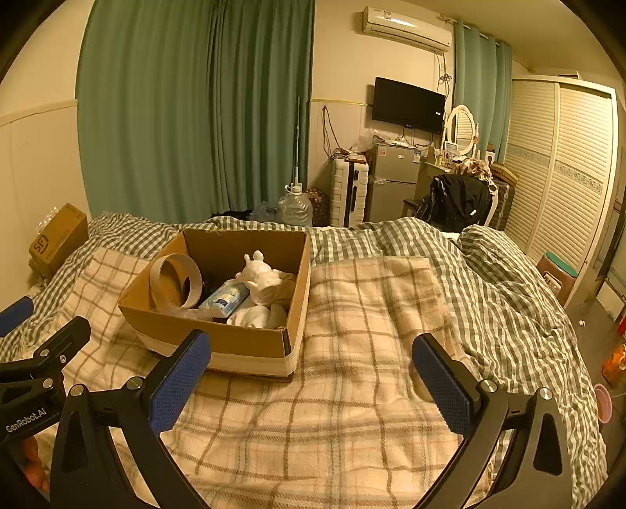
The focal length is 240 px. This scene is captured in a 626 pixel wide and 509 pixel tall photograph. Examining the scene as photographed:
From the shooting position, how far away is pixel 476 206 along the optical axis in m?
1.158

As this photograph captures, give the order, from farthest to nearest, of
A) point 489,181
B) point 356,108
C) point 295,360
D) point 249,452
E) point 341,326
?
point 356,108 → point 489,181 → point 341,326 → point 295,360 → point 249,452

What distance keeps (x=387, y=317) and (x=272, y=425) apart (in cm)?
22.5

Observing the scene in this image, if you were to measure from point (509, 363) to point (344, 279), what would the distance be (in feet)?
1.068

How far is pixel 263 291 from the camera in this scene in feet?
1.028

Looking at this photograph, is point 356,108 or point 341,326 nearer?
point 341,326

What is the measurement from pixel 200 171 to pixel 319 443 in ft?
7.044

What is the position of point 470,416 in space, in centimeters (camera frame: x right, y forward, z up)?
(5.3, 5.6, -5.1)

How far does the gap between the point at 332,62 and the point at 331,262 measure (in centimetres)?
223.2

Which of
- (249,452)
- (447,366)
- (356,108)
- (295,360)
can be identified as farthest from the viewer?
(356,108)

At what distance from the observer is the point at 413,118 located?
6.225ft

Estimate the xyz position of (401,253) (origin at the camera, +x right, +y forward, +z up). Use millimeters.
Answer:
(169, 440, 17)

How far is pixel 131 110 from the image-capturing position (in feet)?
2.695

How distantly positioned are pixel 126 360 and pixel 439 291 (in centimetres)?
49.5

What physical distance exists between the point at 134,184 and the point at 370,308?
1359mm

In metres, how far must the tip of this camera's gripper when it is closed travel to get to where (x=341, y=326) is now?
0.210

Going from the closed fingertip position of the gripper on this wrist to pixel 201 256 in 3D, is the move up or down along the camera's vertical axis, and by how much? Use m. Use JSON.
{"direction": "up", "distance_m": 0.048}

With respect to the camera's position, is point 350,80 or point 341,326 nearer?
point 341,326

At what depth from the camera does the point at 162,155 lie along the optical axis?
4.078ft

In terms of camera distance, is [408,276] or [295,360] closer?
[295,360]

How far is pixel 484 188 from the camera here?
3.695 feet

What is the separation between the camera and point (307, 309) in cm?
37.4

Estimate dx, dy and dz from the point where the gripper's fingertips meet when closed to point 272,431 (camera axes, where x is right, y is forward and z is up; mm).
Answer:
(-43, 78, -141)

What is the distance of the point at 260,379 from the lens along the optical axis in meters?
0.280

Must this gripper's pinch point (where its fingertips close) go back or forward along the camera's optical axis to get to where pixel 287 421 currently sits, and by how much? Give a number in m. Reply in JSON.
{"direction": "forward", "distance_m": 0.092}

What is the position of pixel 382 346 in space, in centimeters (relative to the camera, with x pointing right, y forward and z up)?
(9.3, 29.8, -11.1)

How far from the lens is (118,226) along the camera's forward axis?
53.3 centimetres
